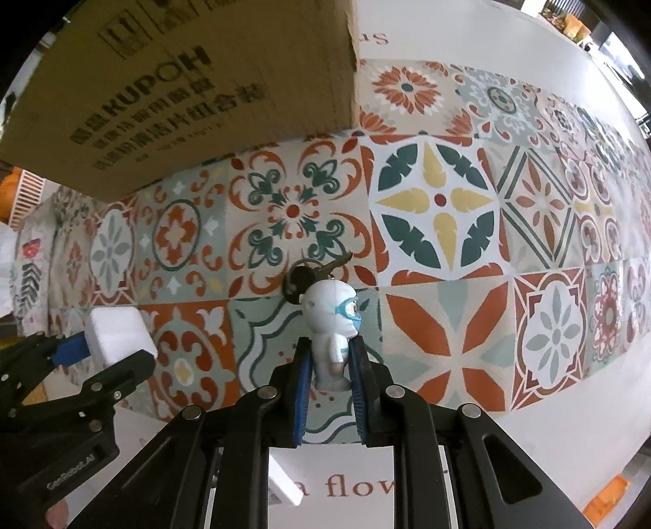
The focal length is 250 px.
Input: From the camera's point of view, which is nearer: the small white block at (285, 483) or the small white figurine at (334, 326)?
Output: small white figurine
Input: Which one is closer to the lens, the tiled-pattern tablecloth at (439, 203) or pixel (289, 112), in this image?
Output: pixel (289, 112)
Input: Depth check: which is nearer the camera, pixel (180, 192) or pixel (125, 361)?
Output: pixel (125, 361)
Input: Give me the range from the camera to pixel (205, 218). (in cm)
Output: 15.6
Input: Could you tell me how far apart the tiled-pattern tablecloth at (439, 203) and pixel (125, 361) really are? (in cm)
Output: 21.1
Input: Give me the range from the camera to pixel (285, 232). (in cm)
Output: 14.9
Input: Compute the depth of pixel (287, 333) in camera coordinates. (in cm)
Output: 14.6
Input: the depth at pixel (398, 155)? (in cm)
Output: 14.5
